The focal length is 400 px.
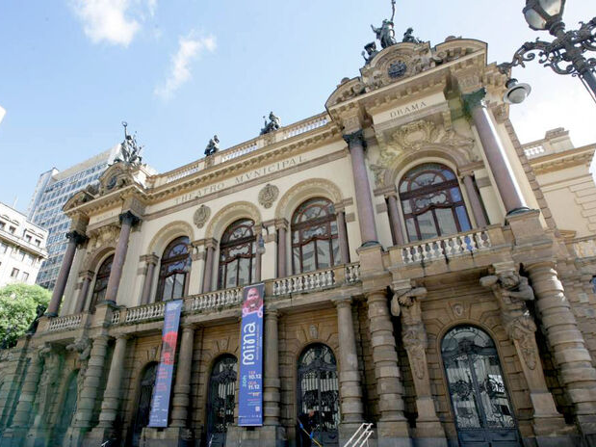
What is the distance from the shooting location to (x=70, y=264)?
22.1 metres

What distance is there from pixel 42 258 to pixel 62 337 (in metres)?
47.2

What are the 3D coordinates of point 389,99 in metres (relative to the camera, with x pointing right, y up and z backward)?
(3.66, 5.01, -16.48)

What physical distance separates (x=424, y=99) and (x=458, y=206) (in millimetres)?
4539

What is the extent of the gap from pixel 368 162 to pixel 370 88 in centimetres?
315

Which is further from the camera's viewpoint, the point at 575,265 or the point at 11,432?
the point at 11,432

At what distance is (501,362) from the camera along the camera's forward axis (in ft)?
38.9

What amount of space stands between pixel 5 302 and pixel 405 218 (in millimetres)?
36741

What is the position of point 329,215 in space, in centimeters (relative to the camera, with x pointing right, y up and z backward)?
(132, 35, -1724)

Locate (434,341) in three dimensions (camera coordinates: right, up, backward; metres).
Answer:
(4.15, -3.62, -12.60)

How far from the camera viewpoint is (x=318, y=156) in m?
18.3

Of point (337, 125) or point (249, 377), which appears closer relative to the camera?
point (249, 377)

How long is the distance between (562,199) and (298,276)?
514 inches

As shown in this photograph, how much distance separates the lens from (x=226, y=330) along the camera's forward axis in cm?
1595

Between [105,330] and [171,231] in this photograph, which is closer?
[105,330]

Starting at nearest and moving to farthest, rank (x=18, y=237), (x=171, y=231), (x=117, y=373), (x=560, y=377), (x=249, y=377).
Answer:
1. (x=560, y=377)
2. (x=249, y=377)
3. (x=117, y=373)
4. (x=171, y=231)
5. (x=18, y=237)

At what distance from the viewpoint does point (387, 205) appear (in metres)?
15.6

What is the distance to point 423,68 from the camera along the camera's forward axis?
16.3 meters

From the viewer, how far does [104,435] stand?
47.9ft

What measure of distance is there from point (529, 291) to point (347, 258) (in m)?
6.10

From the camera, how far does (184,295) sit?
1853 centimetres

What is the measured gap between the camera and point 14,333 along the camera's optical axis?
33116 millimetres

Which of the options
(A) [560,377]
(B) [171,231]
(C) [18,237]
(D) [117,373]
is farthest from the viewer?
(C) [18,237]
